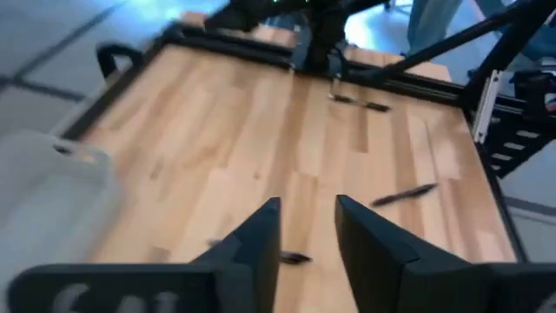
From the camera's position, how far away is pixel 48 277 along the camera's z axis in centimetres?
3.6

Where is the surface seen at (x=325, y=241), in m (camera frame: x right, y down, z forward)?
(0.065, 0.119, 0.408)

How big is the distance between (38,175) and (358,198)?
1.570 ft

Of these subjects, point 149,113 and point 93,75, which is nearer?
point 149,113

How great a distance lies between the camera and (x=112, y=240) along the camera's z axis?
36.8 centimetres

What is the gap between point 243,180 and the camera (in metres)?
0.457

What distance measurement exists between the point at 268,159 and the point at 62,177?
0.314 metres

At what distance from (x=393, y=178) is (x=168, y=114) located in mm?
431

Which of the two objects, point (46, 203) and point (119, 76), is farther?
point (119, 76)

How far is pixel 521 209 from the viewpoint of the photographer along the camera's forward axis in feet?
5.010

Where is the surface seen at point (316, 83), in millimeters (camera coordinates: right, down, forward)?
(83, -177, 653)

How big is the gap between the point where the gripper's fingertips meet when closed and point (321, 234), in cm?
32.1

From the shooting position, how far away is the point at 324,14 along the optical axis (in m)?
0.554

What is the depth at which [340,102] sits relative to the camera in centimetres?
62.0

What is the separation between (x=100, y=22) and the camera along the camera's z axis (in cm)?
227.8

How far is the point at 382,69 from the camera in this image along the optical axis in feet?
2.107

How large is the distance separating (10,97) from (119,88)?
166.8cm

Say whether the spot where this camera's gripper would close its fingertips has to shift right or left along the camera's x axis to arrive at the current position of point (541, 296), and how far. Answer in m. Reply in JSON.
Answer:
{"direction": "right", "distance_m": 0.024}

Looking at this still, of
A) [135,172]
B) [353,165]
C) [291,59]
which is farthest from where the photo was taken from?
[291,59]

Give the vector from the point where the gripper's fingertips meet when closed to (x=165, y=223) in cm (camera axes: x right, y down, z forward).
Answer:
(-17.2, 7.1, 28.3)

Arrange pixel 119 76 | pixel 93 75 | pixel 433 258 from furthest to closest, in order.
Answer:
pixel 93 75, pixel 119 76, pixel 433 258

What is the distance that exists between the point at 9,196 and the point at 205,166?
253 millimetres

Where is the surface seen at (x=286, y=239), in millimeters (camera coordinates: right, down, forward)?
(8, 114, 401)

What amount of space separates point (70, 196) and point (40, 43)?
229.8 cm

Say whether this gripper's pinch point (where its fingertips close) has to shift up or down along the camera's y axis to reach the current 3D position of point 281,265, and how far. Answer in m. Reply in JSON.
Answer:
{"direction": "down", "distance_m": 0.123}

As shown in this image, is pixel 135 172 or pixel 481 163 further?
pixel 481 163

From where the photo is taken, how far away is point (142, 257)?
1.180 feet
